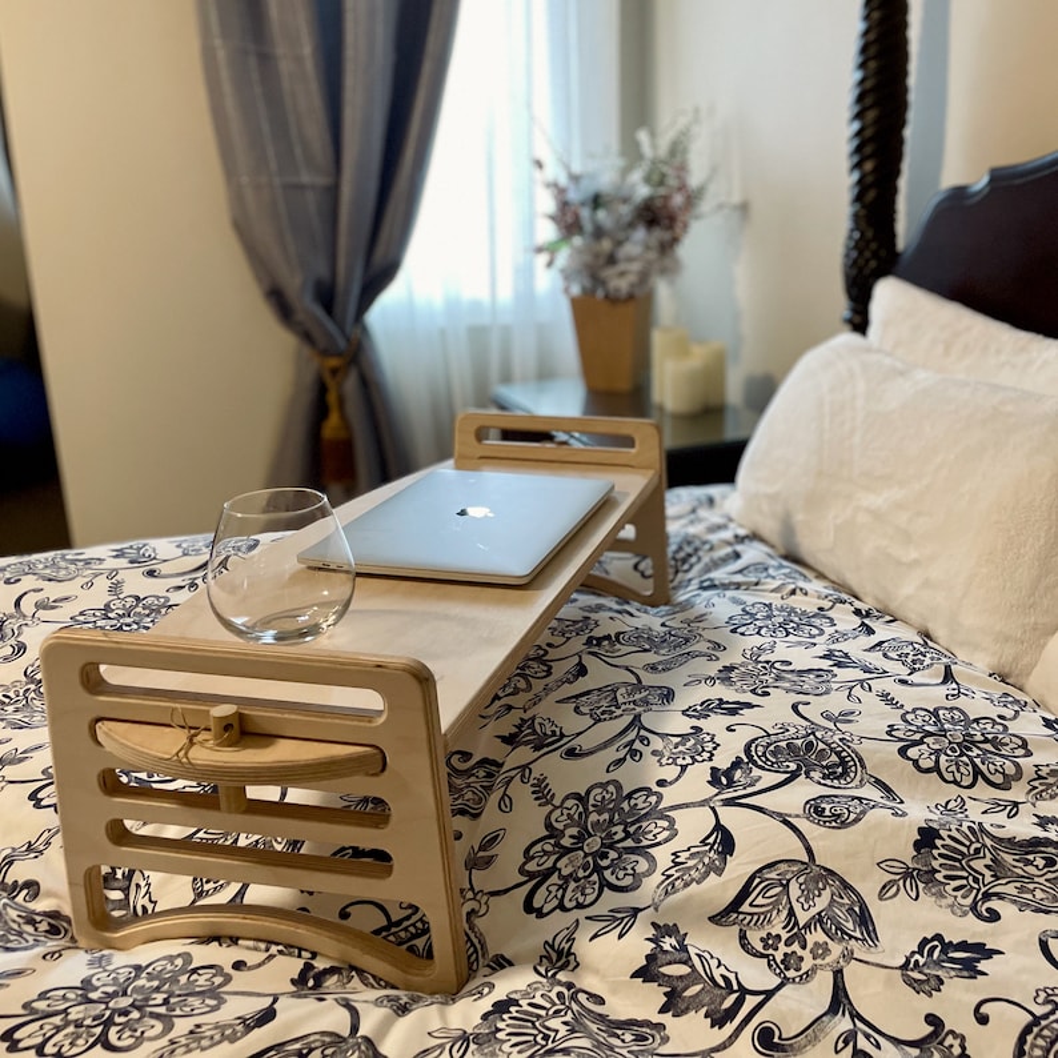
### distance camera the vase of dried flowers
Reply in plain English.
Around 228 cm.

### depth check: the spot at pixel 433,439 beyond the silver laptop?
yep

### Let me know the depth of the stemless wine glass. Reply in plain English.
It's roughly 131 cm from the lens.

### In this picture, how far from the camera is the spot at pixel 447,236? Reply in plain English.
The camera is 246 cm from the spot at pixel 447,236.

### what depth is the spot at pixel 405,305 at
Reply in plain English.
249 cm from the camera.

